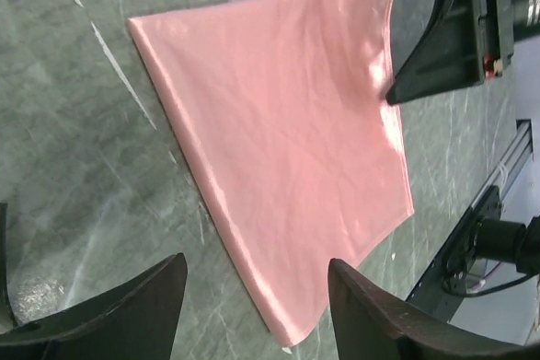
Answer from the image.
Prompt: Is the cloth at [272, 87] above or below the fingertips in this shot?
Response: Above

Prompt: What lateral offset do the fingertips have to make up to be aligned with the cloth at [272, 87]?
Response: Right by 6mm

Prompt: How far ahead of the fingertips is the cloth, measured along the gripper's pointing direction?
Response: 173mm

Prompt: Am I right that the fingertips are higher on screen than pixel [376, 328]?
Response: Yes

